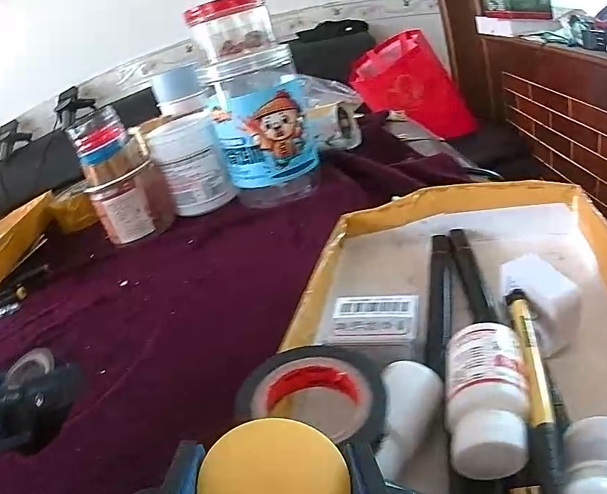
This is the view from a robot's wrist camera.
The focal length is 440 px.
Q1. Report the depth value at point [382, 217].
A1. 33.0 cm.

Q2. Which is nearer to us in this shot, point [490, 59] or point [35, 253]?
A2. Point [35, 253].

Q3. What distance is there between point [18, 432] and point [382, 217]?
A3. 27.7 cm.

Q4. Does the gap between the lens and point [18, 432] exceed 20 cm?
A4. No.

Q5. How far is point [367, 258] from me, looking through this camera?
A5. 32.8 cm.

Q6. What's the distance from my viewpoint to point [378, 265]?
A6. 32.0 cm.

